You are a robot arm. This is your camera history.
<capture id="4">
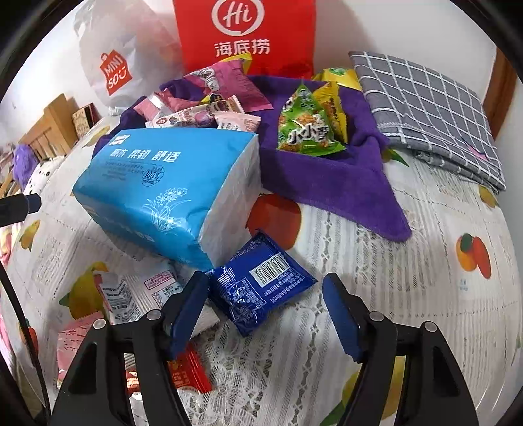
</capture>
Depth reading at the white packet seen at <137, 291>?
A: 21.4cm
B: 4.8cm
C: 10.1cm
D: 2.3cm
C
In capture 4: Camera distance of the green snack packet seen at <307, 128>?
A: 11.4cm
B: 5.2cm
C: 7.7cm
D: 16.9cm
D
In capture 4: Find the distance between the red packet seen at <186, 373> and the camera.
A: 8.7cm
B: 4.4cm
A
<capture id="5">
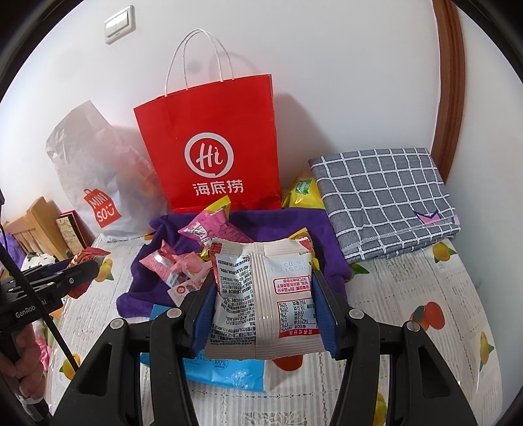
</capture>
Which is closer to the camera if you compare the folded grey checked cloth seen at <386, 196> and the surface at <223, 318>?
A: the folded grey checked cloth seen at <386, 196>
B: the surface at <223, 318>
B
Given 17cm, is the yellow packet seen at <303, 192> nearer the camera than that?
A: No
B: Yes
A
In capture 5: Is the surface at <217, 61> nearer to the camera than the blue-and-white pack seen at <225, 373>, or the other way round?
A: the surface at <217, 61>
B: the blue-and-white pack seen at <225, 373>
B
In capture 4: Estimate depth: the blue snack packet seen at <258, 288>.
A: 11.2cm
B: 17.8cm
A
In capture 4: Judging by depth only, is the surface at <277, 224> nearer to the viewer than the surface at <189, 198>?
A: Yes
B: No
B
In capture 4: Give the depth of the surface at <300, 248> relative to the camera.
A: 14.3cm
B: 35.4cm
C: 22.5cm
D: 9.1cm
A
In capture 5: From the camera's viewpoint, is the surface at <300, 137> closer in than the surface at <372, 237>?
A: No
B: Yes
A
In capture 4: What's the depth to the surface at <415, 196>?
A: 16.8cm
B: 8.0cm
A
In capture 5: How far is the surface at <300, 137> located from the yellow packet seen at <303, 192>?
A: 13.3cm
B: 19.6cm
A
